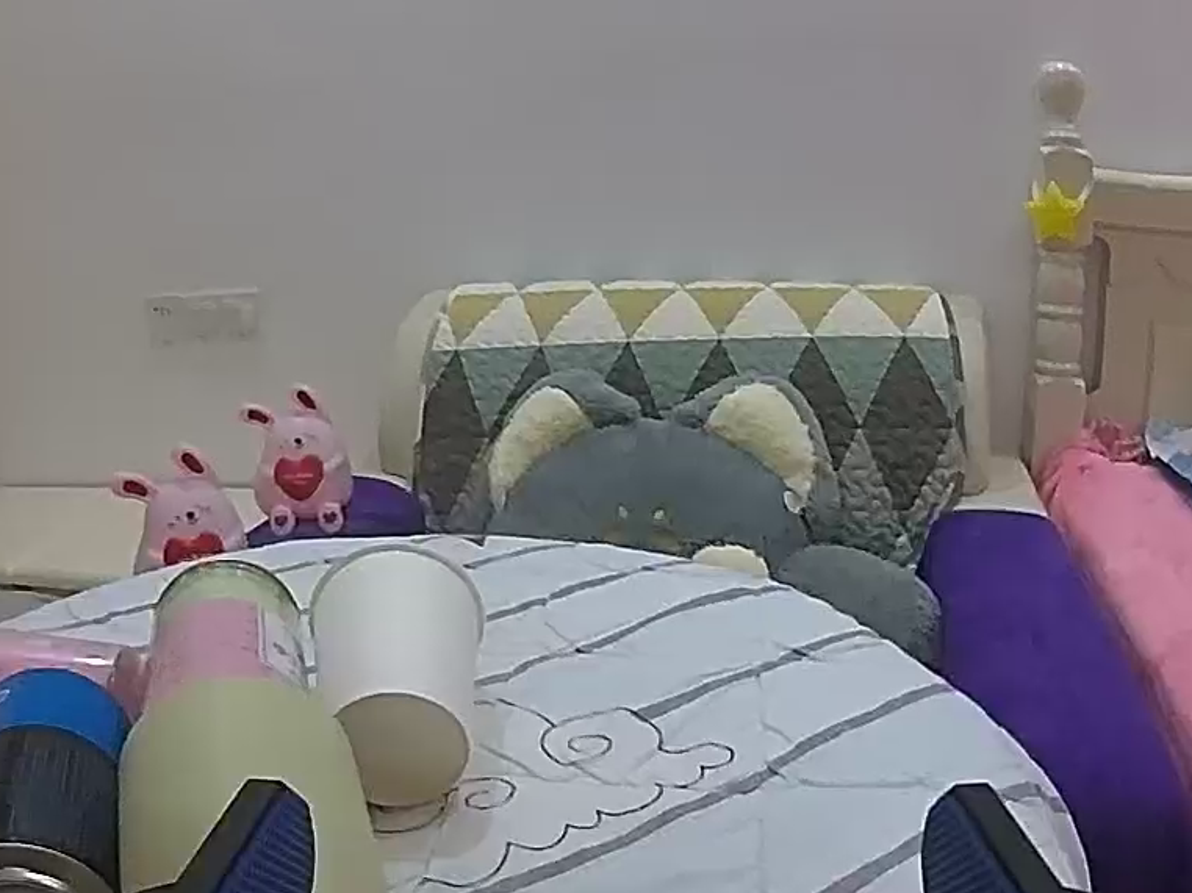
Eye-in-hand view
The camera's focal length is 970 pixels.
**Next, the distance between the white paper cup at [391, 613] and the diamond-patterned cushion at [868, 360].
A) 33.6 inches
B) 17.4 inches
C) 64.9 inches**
A)

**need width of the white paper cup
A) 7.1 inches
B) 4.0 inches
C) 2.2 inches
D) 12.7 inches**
C)

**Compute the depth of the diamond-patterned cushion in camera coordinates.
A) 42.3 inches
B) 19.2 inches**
A)

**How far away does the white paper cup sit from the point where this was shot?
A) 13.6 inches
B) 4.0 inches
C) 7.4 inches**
A)

